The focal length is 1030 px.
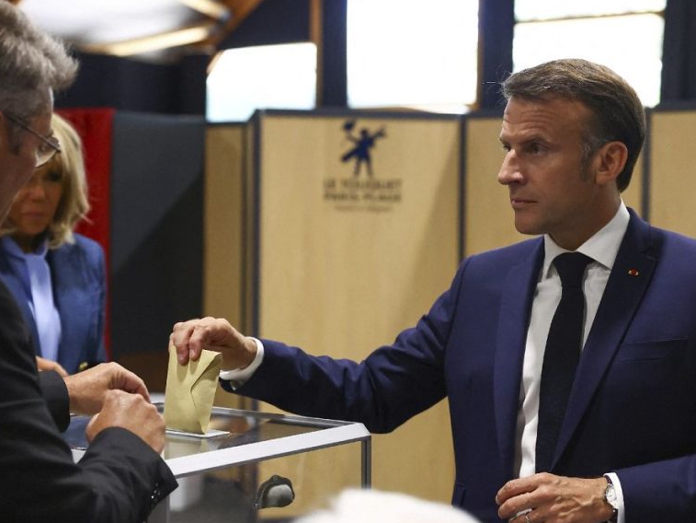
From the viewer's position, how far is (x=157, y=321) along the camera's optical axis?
5.22 m

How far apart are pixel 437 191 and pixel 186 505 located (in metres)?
3.41

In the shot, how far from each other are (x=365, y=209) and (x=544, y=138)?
2718mm

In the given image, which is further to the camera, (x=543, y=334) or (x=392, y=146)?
(x=392, y=146)

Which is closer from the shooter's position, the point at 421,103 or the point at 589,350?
the point at 589,350

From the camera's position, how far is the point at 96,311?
3.09m

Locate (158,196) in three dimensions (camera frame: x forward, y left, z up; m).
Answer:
(5.10, 0.93, 0.32)

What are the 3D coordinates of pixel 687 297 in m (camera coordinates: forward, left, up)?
(1.91, -0.63, -0.07)

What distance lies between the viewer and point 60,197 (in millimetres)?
3025

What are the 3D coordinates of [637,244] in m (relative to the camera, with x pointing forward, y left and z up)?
(2.00, -0.57, 0.03)

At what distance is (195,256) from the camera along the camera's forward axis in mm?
5268

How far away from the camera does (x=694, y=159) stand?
424 centimetres

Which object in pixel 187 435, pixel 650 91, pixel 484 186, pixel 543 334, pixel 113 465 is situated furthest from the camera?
pixel 650 91

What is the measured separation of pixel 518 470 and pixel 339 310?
275cm

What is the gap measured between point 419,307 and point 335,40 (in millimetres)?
3272

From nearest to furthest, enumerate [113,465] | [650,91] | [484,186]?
[113,465]
[484,186]
[650,91]

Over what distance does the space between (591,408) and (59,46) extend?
3.70ft

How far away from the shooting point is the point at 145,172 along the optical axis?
505cm

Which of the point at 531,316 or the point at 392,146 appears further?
the point at 392,146

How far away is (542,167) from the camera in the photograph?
79.7 inches

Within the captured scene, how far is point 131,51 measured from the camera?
27.1 ft

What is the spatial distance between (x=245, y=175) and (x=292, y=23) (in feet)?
11.0

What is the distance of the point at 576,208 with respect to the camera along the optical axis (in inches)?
79.3
